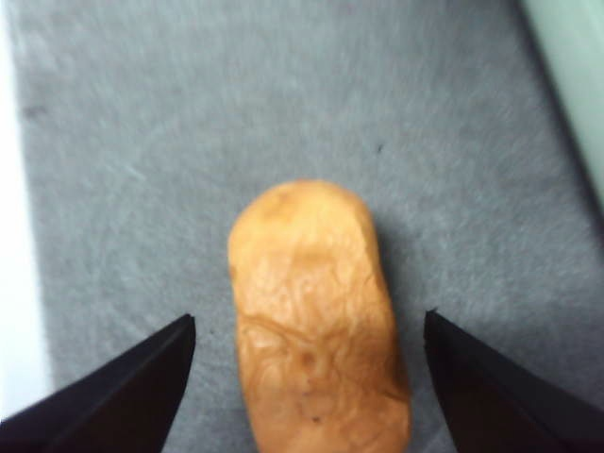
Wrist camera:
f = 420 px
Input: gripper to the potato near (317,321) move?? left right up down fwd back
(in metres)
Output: Right by 0.001 metres, up by 0.011 metres and back by 0.014 metres.
